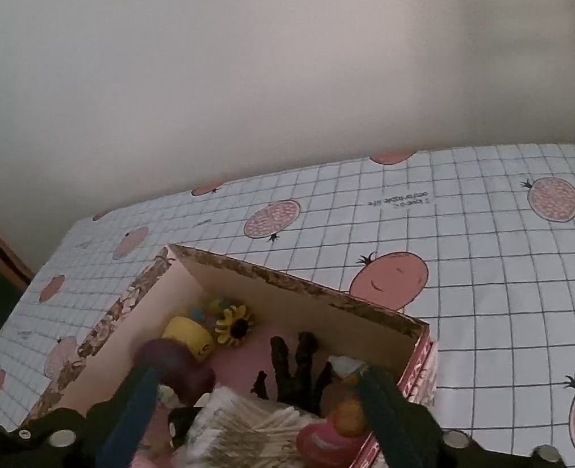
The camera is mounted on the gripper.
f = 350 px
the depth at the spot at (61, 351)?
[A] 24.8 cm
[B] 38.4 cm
[B] 38.4 cm

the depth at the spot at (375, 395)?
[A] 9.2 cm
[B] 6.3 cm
[A] 9.2 cm

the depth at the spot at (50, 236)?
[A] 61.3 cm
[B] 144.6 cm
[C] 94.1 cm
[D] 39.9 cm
[C] 94.1 cm

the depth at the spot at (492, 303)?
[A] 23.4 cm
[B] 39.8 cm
[A] 23.4 cm

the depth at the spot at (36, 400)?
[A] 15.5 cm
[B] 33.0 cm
[B] 33.0 cm

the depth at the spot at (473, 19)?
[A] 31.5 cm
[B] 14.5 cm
[A] 31.5 cm

